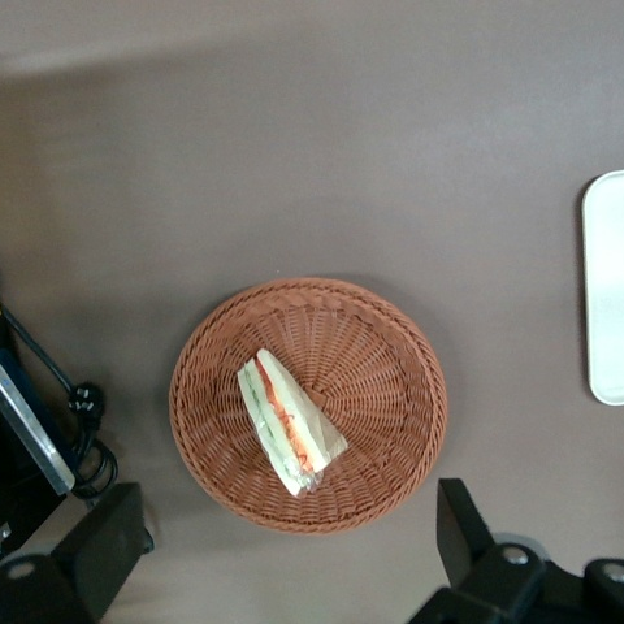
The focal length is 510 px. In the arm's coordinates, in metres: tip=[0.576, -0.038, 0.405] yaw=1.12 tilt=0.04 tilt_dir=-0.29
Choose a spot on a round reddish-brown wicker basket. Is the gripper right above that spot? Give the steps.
Round reddish-brown wicker basket: pixel (378, 377)
Going straight down, the gripper lands at: (339, 299)
Error right in the image ≈ 0.042 m
Error up in the image ≈ -0.096 m
Image right, in the arm's axes = (cos(yaw), sin(yaw)) = (cos(1.12), sin(1.12)) = (0.436, 0.900)
Image up, in the arm's axes = (-sin(yaw), cos(yaw)) = (-0.900, 0.436)
Move = error right * image right + error up * image up = 0.042 * (0.436, 0.900) + (-0.096) * (-0.900, 0.436) = (0.105, -0.004) m
New position = tip + move = (0.576, -0.038) + (0.105, -0.004) = (0.681, -0.042) m
Length of the move = sqrt(0.105^2 + (-0.004)^2) = 0.105 m
Lined up (within 0.02 m)? 0.105 >= 0.02, so no
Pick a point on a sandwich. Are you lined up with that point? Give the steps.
Sandwich: pixel (287, 424)
Going straight down, the gripper lands at: (339, 299)
Error right in the image ≈ -0.052 m
Error up in the image ≈ -0.118 m
Image right, in the arm's axes = (cos(yaw), sin(yaw)) = (cos(1.12), sin(1.12)) = (0.436, 0.900)
Image up, in the arm's axes = (-sin(yaw), cos(yaw)) = (-0.900, 0.436)
Move = error right * image right + error up * image up = -0.052 * (0.436, 0.900) + (-0.118) * (-0.900, 0.436) = (0.084, -0.098) m
New position = tip + move = (0.576, -0.038) + (0.084, -0.098) = (0.660, -0.136) m
Length of the move = sqrt(0.084^2 + (-0.098)^2) = 0.129 m
Lined up (within 0.02 m)? 0.129 >= 0.02, so no
